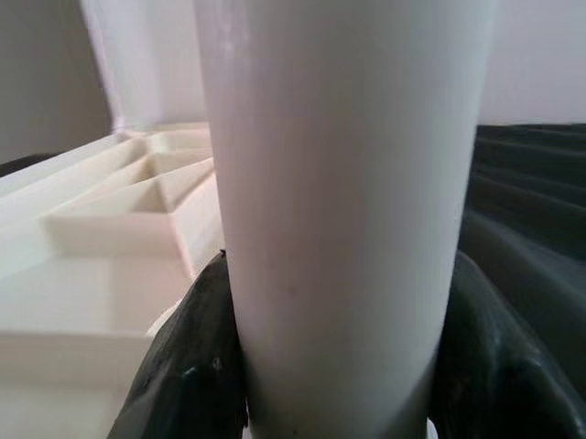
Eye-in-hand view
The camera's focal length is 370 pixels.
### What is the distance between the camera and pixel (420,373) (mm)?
Approx. 60 millimeters.

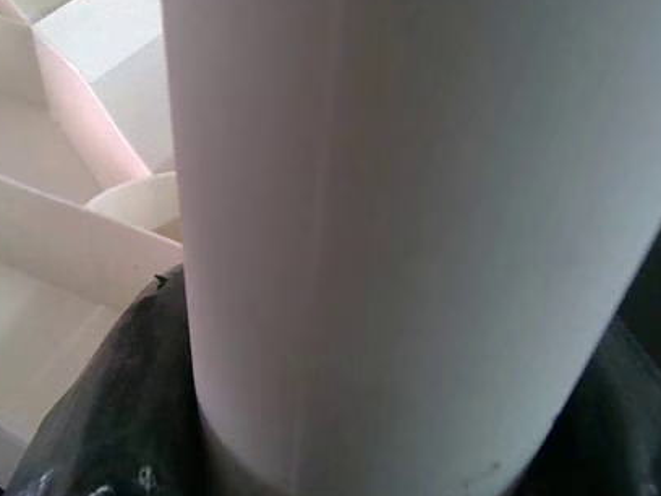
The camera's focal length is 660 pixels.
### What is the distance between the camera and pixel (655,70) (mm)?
Approx. 47 millimeters.

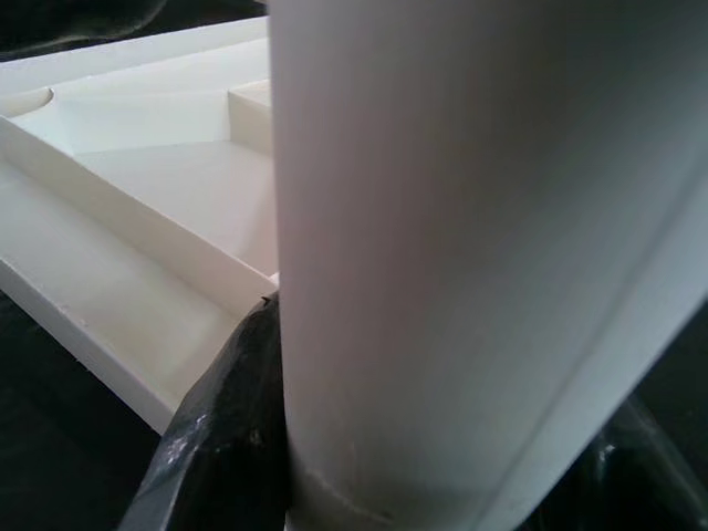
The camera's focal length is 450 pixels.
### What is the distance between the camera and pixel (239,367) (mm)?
Approx. 63 millimeters.

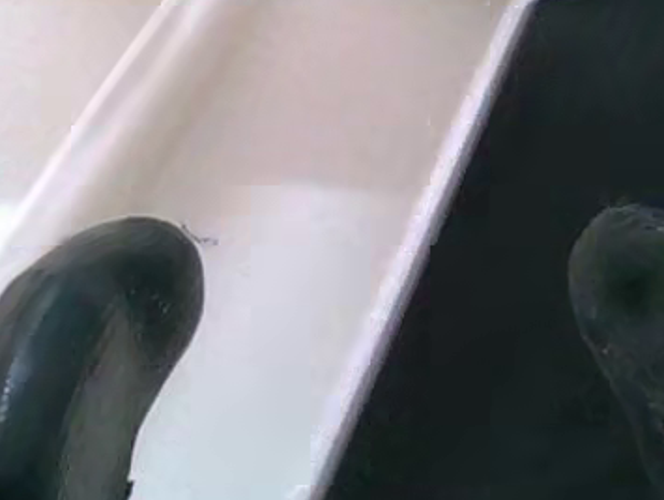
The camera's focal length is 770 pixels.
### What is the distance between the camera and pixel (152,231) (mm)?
Approx. 94 millimeters.

